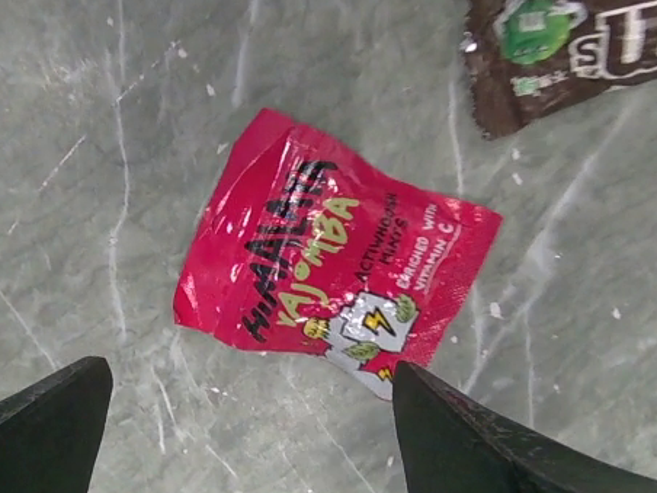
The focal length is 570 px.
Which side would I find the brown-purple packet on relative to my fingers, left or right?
right
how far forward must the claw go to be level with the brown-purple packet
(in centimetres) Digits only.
9.9
